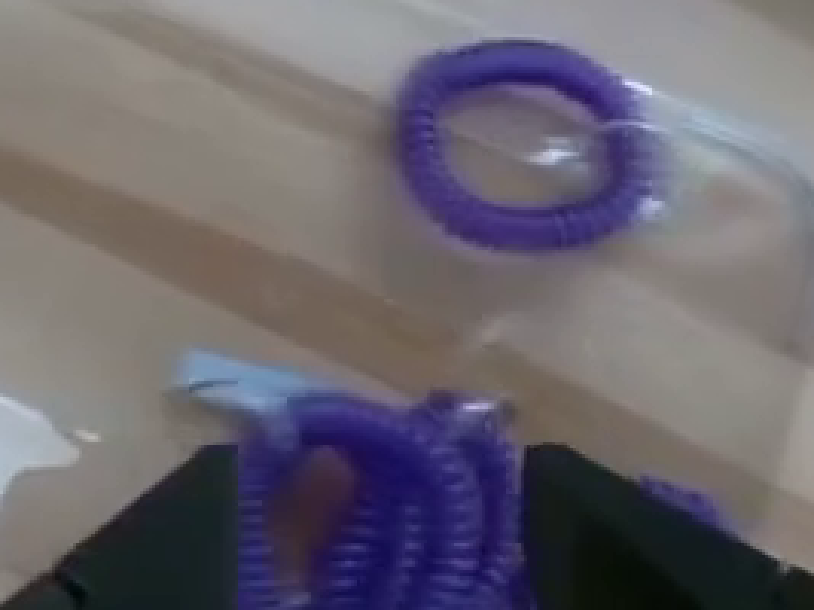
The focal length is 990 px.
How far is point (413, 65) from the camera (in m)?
0.227
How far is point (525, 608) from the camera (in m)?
0.207
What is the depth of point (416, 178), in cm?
22.1
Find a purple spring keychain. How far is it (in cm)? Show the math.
Location: (513, 230)
Edges: (397, 146), (656, 146)
Span in pixels = 656 - 397 = 259 px
Real span: about 6.0 cm
Distance = focal length * real span / span in pixels = 990 * 6.0 / 259 = 22.9 cm
